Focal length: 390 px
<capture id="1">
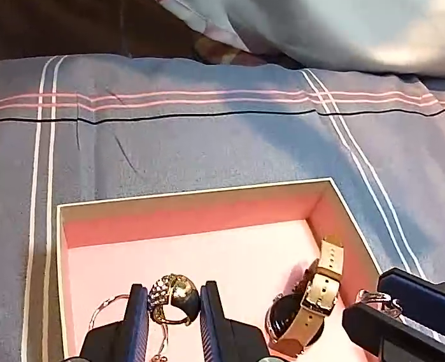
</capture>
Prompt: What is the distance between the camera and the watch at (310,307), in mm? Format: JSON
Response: {"estimate_mm": 213}

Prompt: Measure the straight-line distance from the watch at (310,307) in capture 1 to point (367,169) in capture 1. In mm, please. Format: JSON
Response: {"estimate_mm": 216}

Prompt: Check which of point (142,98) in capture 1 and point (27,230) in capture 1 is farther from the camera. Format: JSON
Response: {"estimate": "point (142,98) in capture 1"}

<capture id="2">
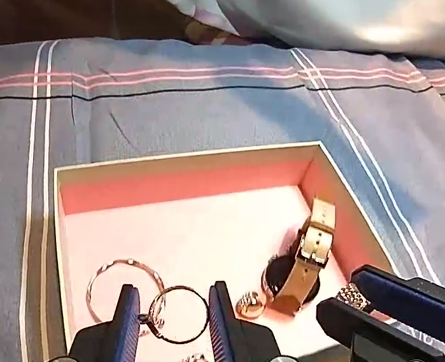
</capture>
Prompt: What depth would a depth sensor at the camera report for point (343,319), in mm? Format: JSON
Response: {"estimate_mm": 130}

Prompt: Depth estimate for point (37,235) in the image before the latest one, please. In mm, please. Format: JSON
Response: {"estimate_mm": 261}

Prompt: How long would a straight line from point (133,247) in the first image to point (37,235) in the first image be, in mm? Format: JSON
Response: {"estimate_mm": 73}

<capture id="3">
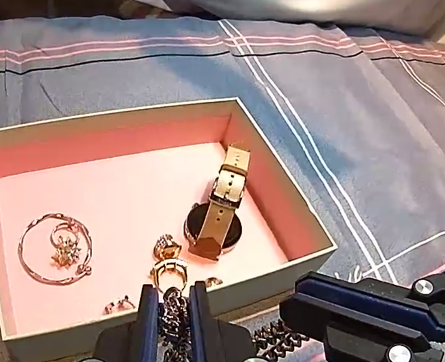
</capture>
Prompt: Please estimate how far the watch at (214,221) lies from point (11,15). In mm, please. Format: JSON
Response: {"estimate_mm": 996}

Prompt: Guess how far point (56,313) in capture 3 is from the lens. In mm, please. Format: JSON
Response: {"estimate_mm": 211}

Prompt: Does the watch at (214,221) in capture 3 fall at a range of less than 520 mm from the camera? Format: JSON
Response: {"estimate": true}

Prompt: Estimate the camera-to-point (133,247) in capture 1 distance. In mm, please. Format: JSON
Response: {"estimate_mm": 271}

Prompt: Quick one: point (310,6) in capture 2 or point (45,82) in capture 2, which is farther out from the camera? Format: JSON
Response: {"estimate": "point (310,6) in capture 2"}

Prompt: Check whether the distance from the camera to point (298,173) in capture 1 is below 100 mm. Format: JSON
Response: {"estimate": false}

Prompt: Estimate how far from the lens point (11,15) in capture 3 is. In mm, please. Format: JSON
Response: {"estimate_mm": 899}

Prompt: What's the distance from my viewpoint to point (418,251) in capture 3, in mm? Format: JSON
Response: {"estimate_mm": 331}

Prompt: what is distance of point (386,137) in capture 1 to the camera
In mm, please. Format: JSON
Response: {"estimate_mm": 424}

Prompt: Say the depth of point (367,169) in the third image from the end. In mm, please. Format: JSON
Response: {"estimate_mm": 385}

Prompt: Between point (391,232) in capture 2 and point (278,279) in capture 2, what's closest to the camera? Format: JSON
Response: {"estimate": "point (278,279) in capture 2"}

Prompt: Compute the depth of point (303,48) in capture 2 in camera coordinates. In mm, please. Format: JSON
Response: {"estimate_mm": 551}

